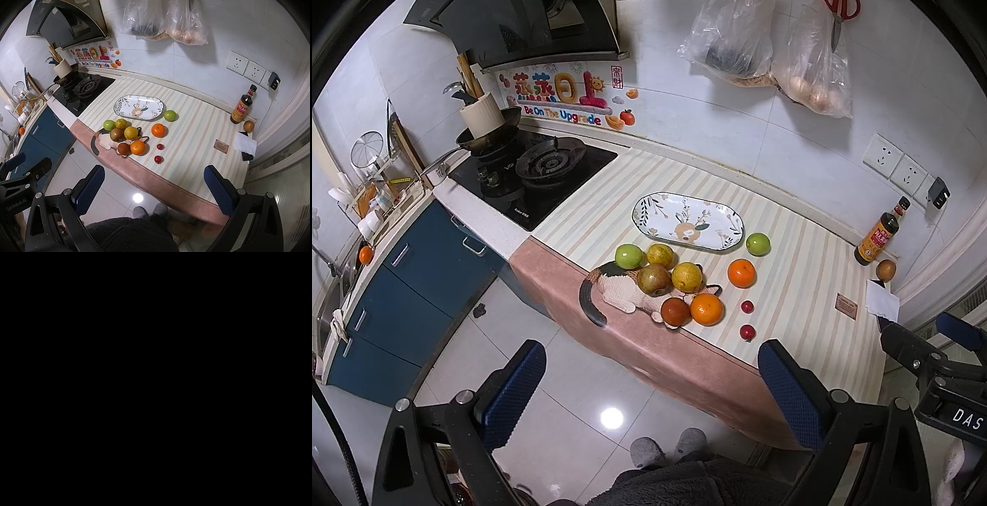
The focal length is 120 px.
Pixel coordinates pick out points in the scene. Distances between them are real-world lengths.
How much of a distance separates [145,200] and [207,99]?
3.510ft

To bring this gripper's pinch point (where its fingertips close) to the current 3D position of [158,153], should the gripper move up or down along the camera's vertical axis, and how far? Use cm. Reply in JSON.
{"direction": "down", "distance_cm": 5.7}

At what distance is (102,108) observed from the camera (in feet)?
2.252

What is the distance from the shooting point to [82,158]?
136.1 cm

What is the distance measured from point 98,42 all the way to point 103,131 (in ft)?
2.257

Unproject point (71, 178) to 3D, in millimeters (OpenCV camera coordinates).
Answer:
(-1091, 615, 1220)

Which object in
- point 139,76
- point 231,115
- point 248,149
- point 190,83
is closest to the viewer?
point 248,149

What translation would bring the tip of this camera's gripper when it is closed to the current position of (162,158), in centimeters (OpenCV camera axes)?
(3.2, 7.8, 37.1)

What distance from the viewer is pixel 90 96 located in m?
0.761

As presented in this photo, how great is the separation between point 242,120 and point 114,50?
0.949 meters

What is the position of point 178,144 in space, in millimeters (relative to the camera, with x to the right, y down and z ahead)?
(107, 58, 526)

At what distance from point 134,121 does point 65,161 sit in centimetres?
147.3

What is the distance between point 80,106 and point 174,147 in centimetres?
68.3

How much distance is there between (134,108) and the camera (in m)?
0.645

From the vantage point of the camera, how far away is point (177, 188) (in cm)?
43.0

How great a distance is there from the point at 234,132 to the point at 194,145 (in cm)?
24.3

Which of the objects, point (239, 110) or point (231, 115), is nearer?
point (239, 110)

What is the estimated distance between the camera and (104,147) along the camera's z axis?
1.799ft

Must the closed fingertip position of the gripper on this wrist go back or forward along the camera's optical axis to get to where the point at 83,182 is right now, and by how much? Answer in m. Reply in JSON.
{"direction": "back", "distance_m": 0.048}

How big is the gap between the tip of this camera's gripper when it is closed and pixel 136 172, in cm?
38.2

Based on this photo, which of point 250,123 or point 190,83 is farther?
point 190,83

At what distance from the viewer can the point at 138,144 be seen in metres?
0.490

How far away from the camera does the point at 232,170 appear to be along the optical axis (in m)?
0.434

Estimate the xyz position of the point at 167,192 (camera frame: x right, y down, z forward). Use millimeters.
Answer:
(53, 237, 425)

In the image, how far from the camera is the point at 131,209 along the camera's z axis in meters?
1.032

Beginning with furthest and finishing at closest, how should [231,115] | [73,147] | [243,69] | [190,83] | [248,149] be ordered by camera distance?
[73,147], [190,83], [231,115], [248,149], [243,69]
